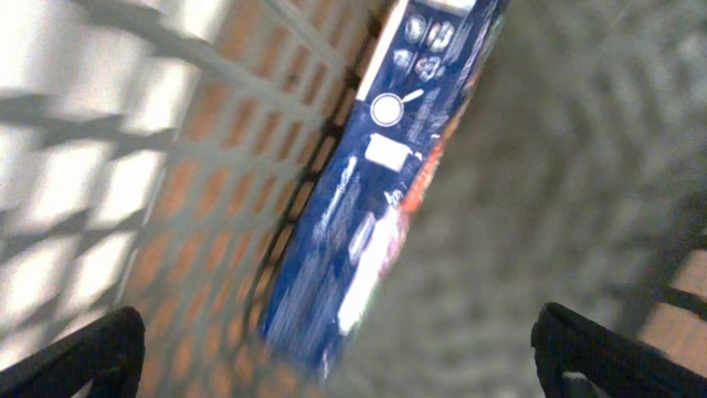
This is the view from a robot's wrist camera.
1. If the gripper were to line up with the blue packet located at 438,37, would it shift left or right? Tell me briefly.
Relative to my fingers, the blue packet located at 438,37 is on my right.
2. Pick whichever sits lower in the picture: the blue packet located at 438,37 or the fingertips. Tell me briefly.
In the picture, the fingertips appear lower than the blue packet located at 438,37.
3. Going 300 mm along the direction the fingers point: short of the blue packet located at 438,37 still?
No.
